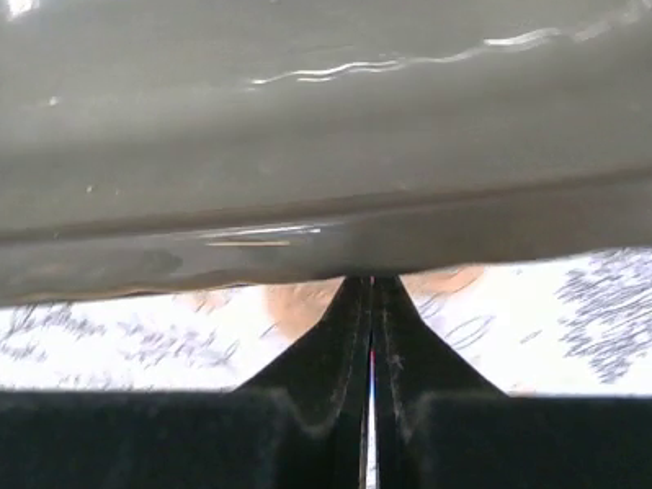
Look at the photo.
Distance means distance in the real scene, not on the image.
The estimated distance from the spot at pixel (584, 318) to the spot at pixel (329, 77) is 11.7 cm.
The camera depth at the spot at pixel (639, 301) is 20.7 cm.
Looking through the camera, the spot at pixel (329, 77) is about 18.7 cm away.
